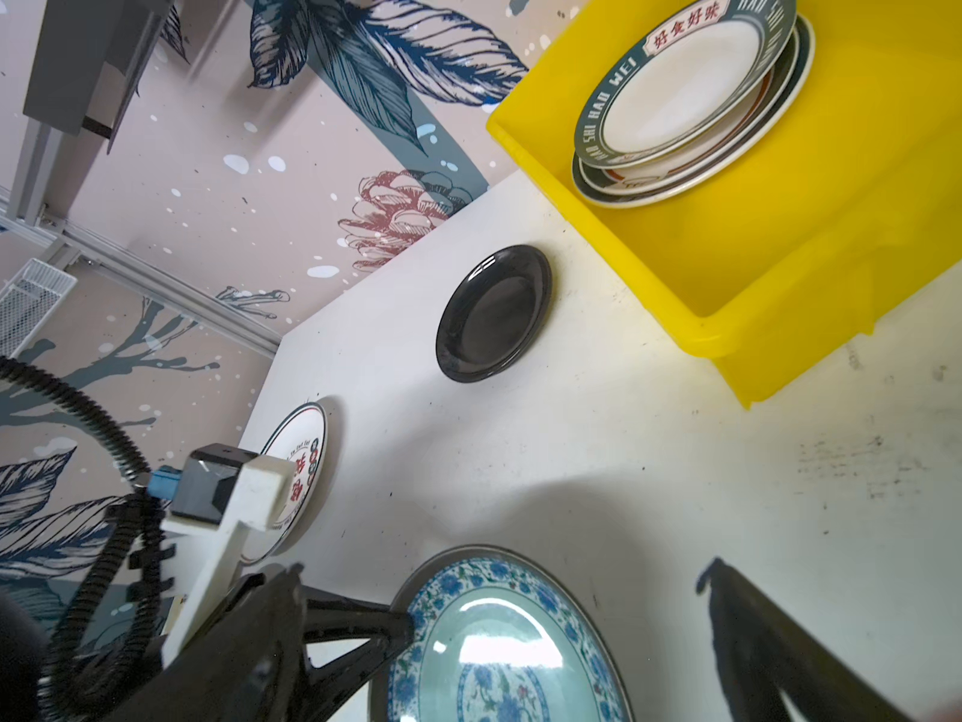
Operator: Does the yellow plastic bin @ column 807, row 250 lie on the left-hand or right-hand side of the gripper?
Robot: Right.
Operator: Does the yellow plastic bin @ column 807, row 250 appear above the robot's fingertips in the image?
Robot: Yes.
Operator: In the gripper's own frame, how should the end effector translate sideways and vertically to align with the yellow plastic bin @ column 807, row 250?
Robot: Go 11.6cm to the right and 5.1cm up.
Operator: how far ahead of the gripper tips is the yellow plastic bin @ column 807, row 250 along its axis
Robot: The yellow plastic bin @ column 807, row 250 is 9.2cm ahead.
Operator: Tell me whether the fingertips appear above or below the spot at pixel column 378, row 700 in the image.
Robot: The fingertips appear above the spot at pixel column 378, row 700 in the image.
